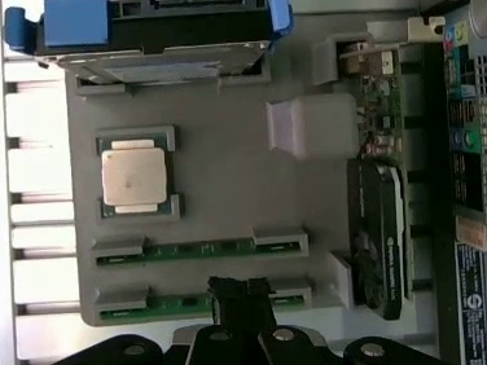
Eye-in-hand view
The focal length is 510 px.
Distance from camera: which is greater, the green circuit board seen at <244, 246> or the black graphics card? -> The green circuit board
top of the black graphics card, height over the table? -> Approximately 75 mm
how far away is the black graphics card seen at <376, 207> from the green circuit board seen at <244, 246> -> Approximately 98 mm
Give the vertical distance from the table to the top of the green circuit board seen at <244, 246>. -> Approximately 22 mm
